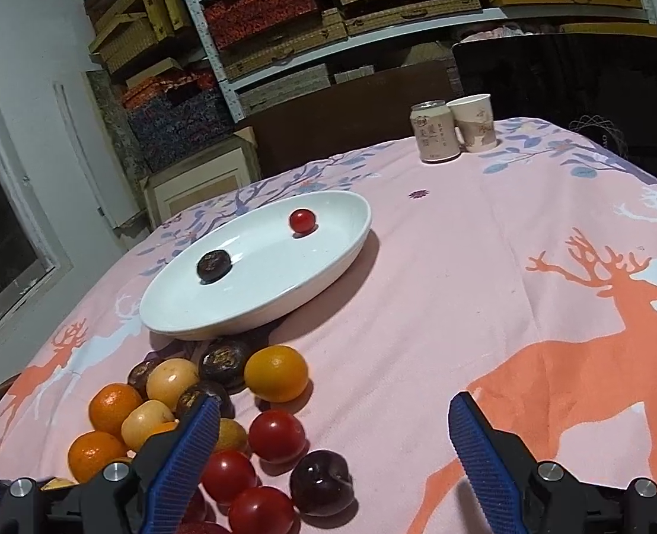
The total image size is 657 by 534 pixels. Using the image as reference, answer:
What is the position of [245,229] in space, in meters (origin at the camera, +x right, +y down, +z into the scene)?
(-0.108, -0.050, 0.468)

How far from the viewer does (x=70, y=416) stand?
26.1 cm

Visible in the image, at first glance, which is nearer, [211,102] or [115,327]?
[115,327]

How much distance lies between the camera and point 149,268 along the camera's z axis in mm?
554

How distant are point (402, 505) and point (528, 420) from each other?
0.235ft

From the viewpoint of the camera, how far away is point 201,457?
3.55 inches

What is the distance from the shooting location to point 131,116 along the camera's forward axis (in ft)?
5.260

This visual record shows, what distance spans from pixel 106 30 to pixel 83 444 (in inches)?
76.63

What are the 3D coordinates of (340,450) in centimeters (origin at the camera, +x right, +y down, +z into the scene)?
(0.6, 9.3, 17.1)

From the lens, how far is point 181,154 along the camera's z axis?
166.9 centimetres

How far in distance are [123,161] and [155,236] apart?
1.194m

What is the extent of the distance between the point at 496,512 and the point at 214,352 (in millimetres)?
224

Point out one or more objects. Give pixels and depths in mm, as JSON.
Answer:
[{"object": "can", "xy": [433, 130], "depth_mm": 504}, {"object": "red cherry tomato", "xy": [227, 474], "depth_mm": 152}, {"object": "paper cup", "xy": [475, 122], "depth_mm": 494}, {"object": "dark plum", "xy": [322, 482], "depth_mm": 136}]

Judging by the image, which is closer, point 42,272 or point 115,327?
point 115,327

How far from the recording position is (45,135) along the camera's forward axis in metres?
1.175

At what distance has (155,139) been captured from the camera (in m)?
1.651

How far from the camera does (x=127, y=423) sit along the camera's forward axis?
0.198 m

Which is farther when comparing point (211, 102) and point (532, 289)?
point (211, 102)
